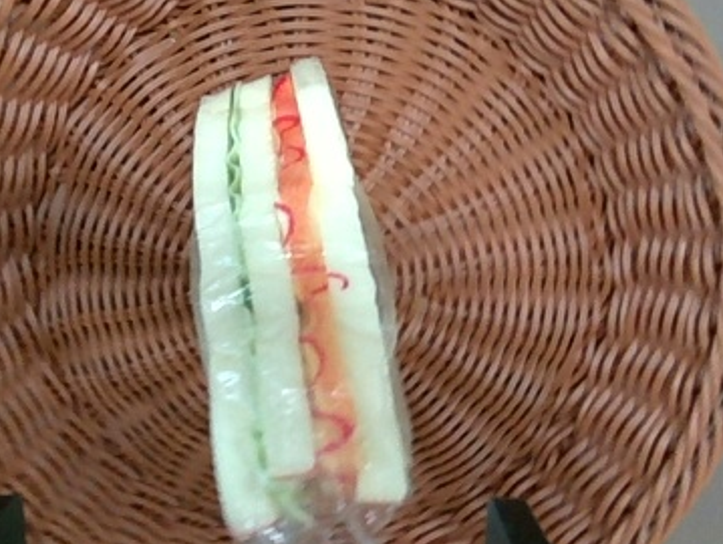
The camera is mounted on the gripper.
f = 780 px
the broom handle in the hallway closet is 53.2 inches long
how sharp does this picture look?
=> a bit soft and blurry
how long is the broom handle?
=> 53.2 inches
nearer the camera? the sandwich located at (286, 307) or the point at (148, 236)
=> sandwich located at (286, 307)
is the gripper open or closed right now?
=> open
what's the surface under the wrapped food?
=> a brown woven basket
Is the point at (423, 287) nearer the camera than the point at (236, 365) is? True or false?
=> false
